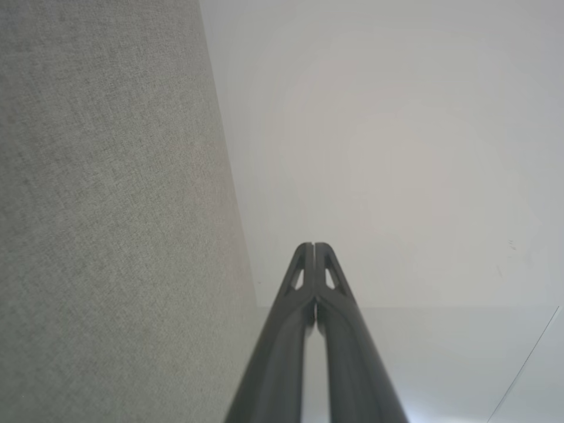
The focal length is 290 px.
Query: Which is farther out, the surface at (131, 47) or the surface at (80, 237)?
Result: In terms of distance to the camera, between the surface at (131, 47) and the surface at (80, 237) the larger belongs to the surface at (131, 47).
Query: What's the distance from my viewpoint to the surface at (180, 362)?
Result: The estimated depth of the surface at (180, 362) from the camera is 0.274 m.
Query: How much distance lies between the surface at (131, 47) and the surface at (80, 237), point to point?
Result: From the surface at (131, 47) to the surface at (80, 237) it is 0.134 m.
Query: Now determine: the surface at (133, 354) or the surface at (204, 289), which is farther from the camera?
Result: Between the surface at (133, 354) and the surface at (204, 289), the greater distance from the camera belongs to the surface at (204, 289).
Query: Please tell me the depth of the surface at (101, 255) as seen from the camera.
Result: From where the picture was taken, the surface at (101, 255) is about 0.183 m away.
